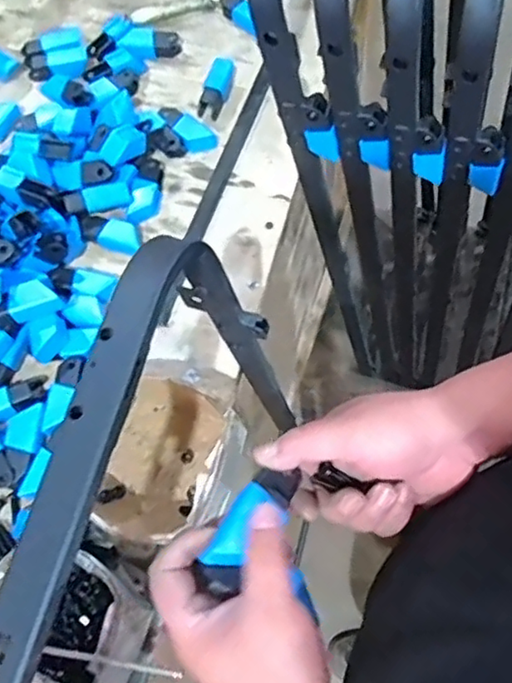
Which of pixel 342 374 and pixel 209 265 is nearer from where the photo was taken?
pixel 209 265

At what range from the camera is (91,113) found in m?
0.830

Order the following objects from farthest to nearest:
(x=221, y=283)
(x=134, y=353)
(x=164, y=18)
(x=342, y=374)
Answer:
(x=342, y=374) → (x=164, y=18) → (x=221, y=283) → (x=134, y=353)

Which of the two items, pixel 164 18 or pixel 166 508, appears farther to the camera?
pixel 164 18

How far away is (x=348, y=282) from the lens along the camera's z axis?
1.012m

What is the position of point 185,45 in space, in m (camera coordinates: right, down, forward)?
(-0.103, -0.435, 0.911)

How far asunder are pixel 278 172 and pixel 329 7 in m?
0.254

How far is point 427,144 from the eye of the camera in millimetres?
650

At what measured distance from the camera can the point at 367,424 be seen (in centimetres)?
38.7

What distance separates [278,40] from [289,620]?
0.520 meters

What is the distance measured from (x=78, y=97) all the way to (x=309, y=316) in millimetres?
705

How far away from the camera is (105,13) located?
0.951m

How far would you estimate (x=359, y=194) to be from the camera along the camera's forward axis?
0.787 m

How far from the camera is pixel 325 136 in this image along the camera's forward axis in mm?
704

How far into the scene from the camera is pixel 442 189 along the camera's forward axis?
705 mm

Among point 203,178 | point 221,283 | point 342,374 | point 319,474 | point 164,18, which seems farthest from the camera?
point 342,374

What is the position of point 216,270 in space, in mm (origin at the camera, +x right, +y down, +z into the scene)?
(-31, -56, 492)

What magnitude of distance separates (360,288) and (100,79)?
19.67 inches

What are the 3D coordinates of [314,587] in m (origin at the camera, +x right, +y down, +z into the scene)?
(0.117, 0.486, 1.232)

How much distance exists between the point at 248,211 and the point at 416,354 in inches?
23.10

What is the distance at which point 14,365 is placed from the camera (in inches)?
28.27

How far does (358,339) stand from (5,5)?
33.04 inches

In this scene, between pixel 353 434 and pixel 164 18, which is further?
pixel 164 18
